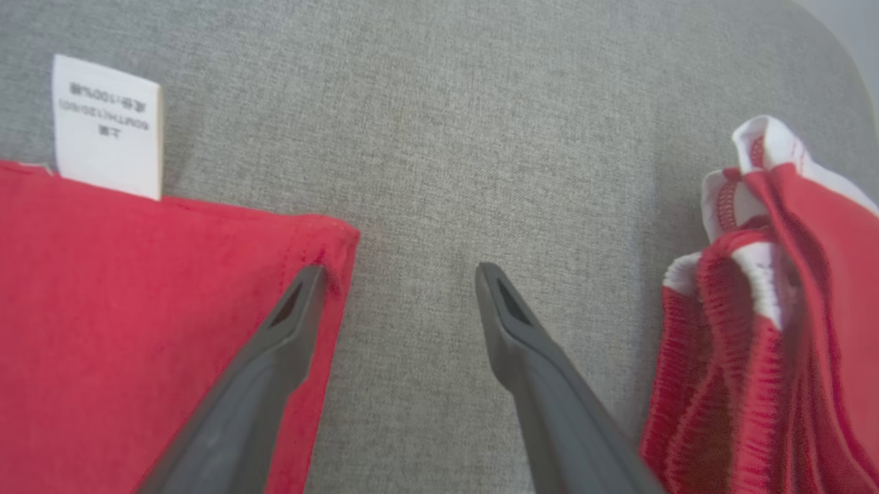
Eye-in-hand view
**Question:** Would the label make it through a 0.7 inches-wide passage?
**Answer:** No

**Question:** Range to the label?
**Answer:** 4 inches

